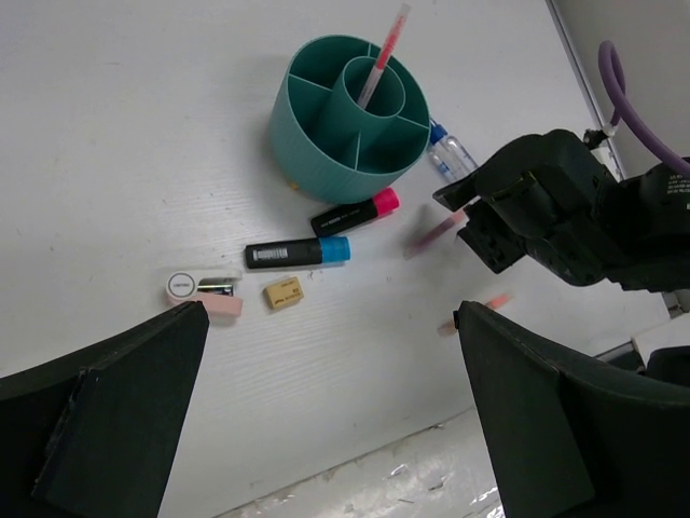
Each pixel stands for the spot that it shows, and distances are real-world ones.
Kindly provide the distance between the spot at (249, 379) and the spot at (221, 150).
=> 226 mm
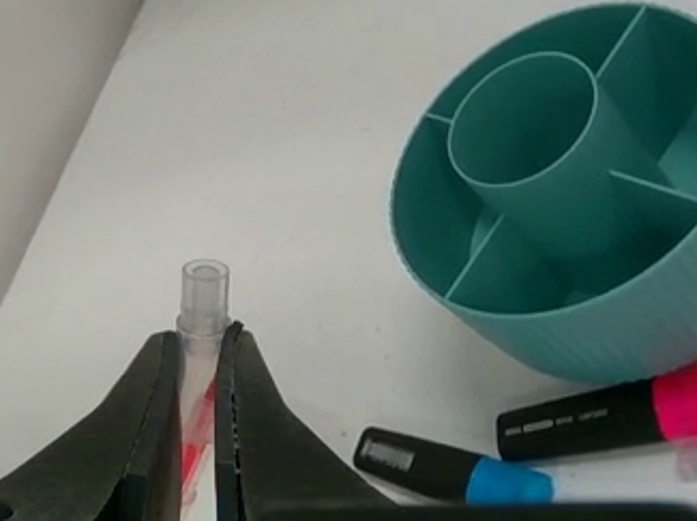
Kindly provide the distance between the spot at (539, 181) and the spot at (305, 91).
=> 354 mm
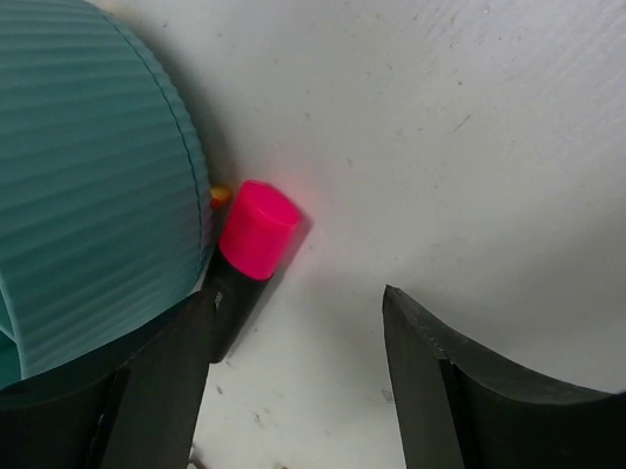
Kindly provide the distance between the spot at (317, 243) and the spot at (274, 287).
=> 35 mm
